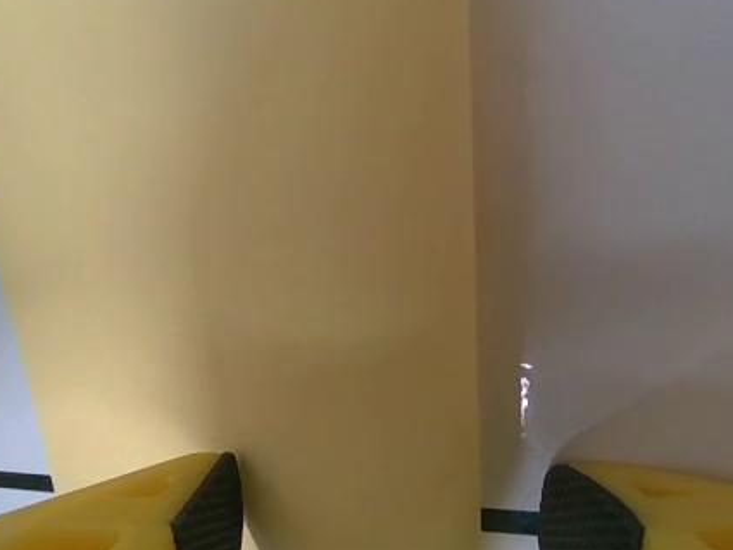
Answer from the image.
Camera-to-paper @ [219, 157] range?
Answer:
Approx. 89 millimetres.
Find the depth of the spot at [556, 400].
Answer:
Approx. 85 millimetres.
Does the spot at [19, 497] lie farther from the camera than the spot at [671, 499]?
Answer:
Yes.
Does the spot at [268, 280] fall at a range of less than 40 millimetres from the camera?
Answer:
No.
Could you check if the spot at [235, 390] is closer to the camera than 220 millimetres?
Answer:
Yes.
Please verify whether the lens is less than 100 millimetres from the spot at [383, 54].
Answer:
Yes.
